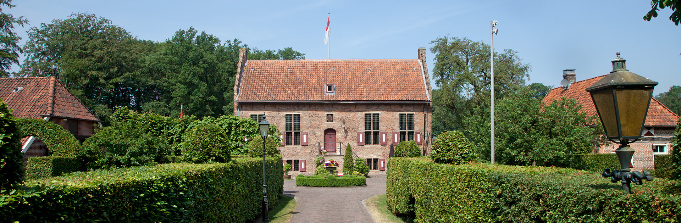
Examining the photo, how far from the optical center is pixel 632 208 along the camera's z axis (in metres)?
3.73

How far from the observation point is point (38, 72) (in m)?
38.7

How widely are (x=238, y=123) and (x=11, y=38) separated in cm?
2106

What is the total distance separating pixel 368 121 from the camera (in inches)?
1221

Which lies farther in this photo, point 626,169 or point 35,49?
point 35,49

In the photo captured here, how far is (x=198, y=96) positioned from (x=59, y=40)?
14.0 m

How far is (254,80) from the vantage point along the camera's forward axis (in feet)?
105

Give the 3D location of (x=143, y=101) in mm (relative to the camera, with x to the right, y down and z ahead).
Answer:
(-22294, -1162, 46219)

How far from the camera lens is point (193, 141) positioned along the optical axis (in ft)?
34.5

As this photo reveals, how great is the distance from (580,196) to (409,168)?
792 cm

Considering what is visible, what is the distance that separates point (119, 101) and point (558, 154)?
1637 inches

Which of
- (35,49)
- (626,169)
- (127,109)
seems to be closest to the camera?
(626,169)

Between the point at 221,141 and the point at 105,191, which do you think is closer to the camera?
the point at 105,191

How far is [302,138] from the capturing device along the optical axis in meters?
30.5

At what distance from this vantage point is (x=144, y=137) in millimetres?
15547

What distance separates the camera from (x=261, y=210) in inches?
547

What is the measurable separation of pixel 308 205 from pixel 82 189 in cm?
1260

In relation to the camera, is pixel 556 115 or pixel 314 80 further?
pixel 314 80

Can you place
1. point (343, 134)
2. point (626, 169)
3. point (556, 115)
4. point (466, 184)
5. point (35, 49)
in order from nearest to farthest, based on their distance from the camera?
point (626, 169), point (466, 184), point (556, 115), point (343, 134), point (35, 49)

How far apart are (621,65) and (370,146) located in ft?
87.9

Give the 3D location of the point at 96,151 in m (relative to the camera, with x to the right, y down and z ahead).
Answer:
(-9.16, 1.50, 15.34)

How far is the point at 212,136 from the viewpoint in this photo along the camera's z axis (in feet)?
34.9

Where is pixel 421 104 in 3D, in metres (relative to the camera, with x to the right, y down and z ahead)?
(6.14, -0.56, 30.89)
